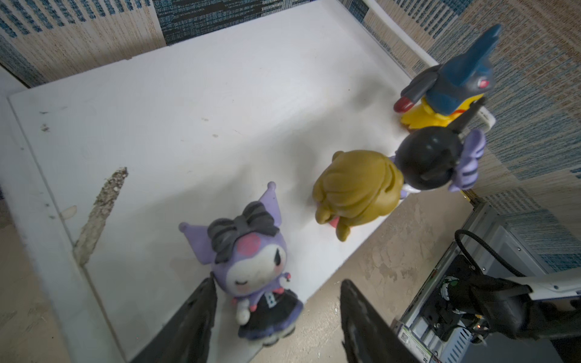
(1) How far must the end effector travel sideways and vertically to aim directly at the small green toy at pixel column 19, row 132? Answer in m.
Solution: no small green toy visible
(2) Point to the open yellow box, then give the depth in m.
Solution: not visible
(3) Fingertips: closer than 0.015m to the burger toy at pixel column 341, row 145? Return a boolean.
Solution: not found
